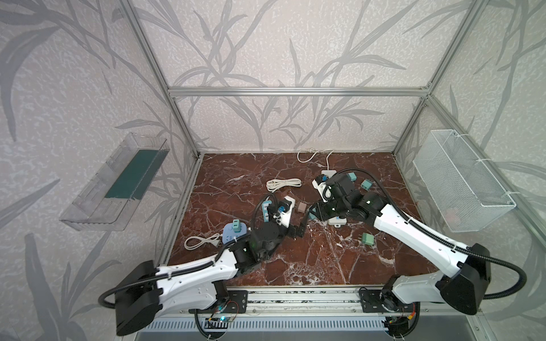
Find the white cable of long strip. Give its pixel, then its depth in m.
(332, 150), 1.256 m
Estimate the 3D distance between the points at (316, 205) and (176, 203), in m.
0.783
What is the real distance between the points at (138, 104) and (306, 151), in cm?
84.2
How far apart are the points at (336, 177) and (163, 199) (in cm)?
81.8
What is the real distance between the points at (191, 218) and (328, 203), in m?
0.668
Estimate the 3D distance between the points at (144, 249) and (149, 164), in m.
0.394
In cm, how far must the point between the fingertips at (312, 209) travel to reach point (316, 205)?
10.6
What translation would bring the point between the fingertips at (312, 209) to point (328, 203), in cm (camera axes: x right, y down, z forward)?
3.9, -3.9, -10.6
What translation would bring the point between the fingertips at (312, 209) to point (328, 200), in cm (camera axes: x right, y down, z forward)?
3.8, -5.1, -10.3
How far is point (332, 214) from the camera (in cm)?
67.1
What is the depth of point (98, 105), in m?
0.638
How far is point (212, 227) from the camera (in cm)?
95.2
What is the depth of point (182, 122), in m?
1.084
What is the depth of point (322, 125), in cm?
115.6
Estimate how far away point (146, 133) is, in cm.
86.2
